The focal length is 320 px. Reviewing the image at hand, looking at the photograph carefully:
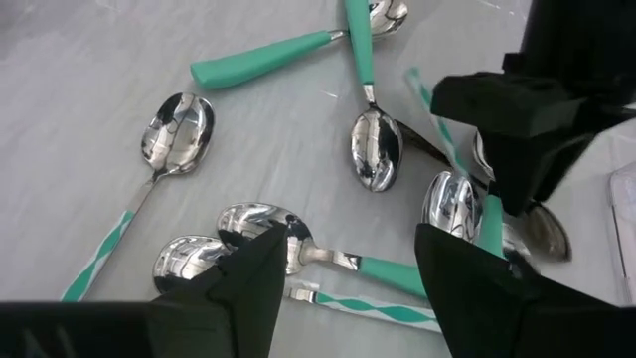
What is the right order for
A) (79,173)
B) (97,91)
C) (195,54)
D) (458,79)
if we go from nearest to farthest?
(458,79), (79,173), (97,91), (195,54)

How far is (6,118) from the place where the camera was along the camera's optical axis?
18.2cm

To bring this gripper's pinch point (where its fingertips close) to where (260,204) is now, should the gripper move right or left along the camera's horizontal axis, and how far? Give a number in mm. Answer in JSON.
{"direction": "left", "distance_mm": 44}

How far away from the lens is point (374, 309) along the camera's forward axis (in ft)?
0.59

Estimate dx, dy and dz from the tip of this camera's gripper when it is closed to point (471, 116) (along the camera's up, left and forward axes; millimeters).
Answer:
(50, -64, 47)

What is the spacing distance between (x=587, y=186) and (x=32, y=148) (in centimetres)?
40.3

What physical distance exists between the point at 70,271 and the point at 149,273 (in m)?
0.04

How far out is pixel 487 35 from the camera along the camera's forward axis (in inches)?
12.57

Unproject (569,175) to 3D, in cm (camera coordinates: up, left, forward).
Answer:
(0.4, -21.4, 27.2)

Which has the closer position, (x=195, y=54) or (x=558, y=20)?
(x=558, y=20)

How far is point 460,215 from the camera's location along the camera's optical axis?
0.21 metres

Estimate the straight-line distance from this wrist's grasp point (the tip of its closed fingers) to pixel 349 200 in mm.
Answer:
105

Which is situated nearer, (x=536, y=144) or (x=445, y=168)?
(x=536, y=144)

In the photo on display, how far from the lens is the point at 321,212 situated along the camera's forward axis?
20.5 cm

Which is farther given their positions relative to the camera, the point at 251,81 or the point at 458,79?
the point at 251,81

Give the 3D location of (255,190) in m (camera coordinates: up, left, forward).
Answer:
(-0.006, 0.040, 0.201)

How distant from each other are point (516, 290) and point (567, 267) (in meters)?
0.23

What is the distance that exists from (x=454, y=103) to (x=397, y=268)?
0.324ft

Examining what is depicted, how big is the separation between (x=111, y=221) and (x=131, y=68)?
0.11 metres

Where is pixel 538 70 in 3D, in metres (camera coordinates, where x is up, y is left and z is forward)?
(0.063, -0.125, 0.181)

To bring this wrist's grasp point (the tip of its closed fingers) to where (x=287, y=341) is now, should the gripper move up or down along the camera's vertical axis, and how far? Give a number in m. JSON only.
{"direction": "down", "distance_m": 0.068}

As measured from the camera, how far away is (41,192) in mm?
172

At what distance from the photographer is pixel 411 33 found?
294mm

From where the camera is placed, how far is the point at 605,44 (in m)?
0.16

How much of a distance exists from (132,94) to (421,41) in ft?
0.80

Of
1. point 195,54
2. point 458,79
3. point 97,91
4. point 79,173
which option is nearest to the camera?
point 458,79

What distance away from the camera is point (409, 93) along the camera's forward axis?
26.3cm
